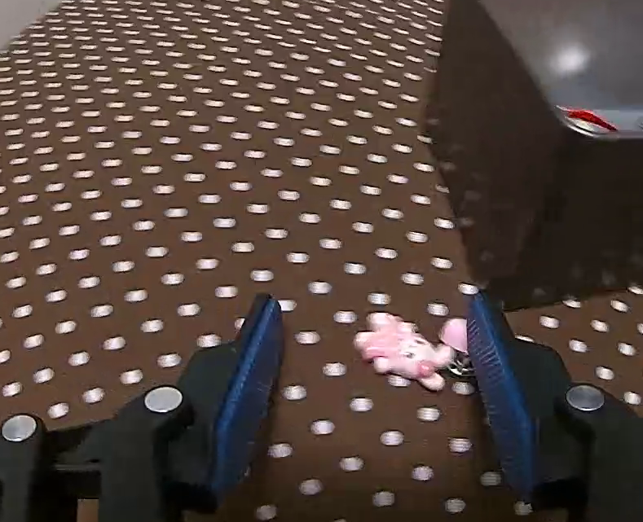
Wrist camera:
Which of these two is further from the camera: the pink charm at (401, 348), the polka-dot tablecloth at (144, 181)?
polka-dot tablecloth

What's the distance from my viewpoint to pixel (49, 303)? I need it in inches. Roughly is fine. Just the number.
5

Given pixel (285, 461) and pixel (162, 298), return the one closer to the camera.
pixel (285, 461)

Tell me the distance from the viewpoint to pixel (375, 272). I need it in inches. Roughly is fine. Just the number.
6

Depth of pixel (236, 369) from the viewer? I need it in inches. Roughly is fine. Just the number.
4

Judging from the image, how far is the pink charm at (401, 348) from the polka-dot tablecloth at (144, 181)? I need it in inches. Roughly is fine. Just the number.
4

